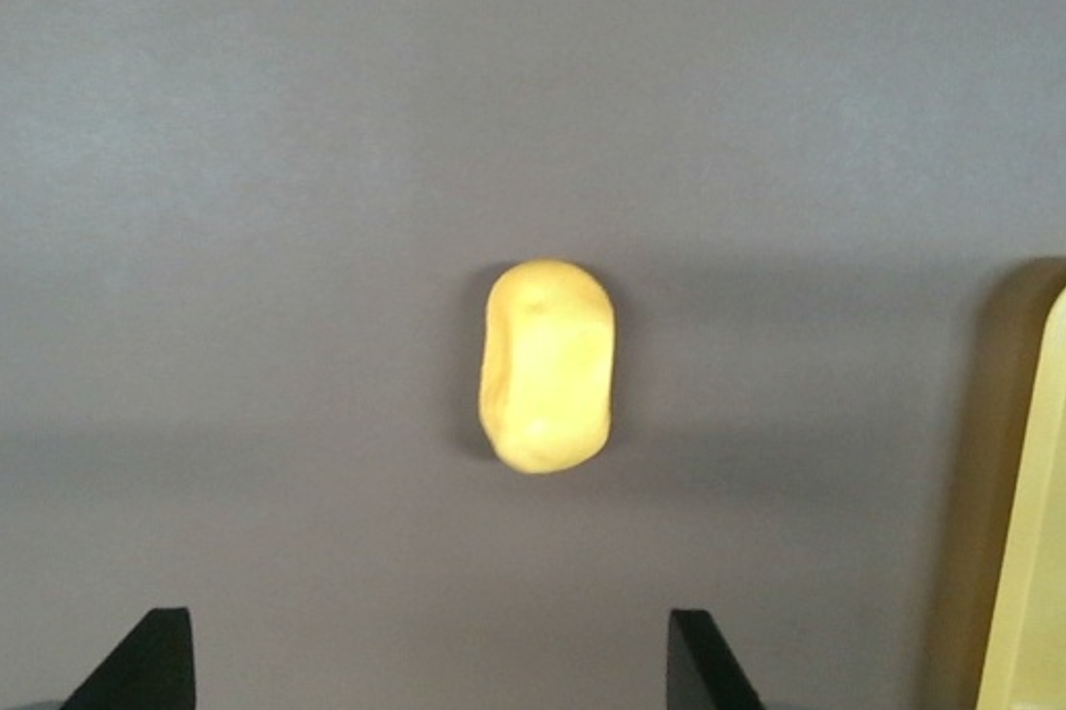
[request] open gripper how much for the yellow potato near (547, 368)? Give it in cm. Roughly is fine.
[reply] Approximately 5 cm.
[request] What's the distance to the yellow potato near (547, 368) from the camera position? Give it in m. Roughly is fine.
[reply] It's 0.32 m away.
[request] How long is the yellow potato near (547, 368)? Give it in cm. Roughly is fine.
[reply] around 9 cm
